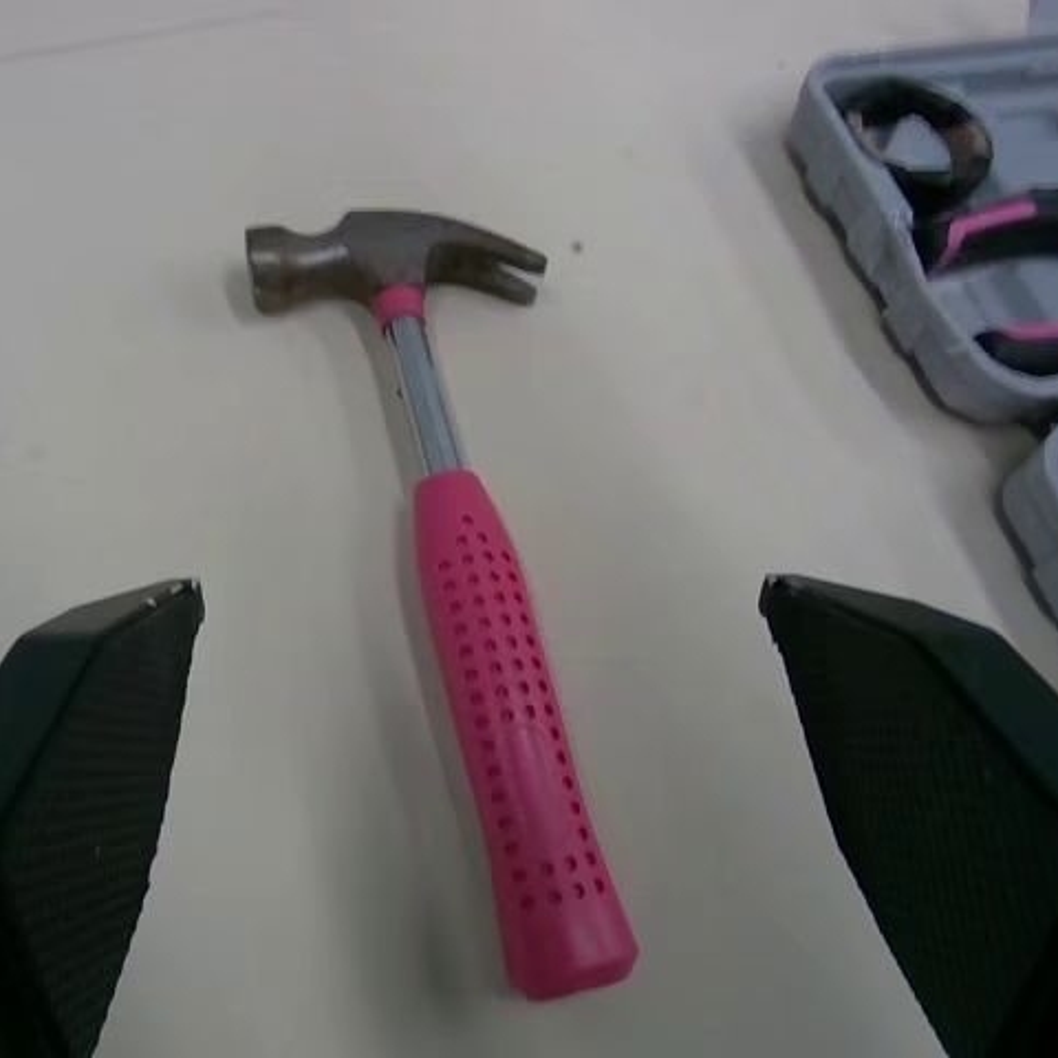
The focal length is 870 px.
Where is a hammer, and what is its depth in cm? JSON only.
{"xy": [565, 931], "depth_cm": 14.3}
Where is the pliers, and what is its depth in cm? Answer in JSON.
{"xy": [1050, 221], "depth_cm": 22.2}
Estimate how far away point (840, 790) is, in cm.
8.6
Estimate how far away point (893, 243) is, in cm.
21.8
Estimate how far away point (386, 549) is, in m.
0.20
